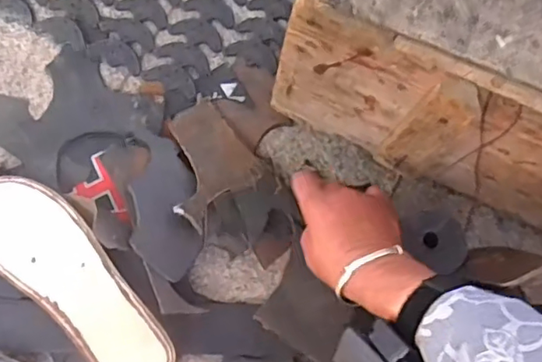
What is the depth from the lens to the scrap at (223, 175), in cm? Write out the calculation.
Edge pixels: (179, 112), (250, 187)
Real span parallel to the image plane ≈ 9.9 cm
Apparent span = sqrt((250 - 179)^2 + (187 - 112)^2) = 103 px
Focal length ≈ 580 px
Distance from the camera = focal length * real span / apparent span = 580 * 9.9 / 103 = 55.7 cm
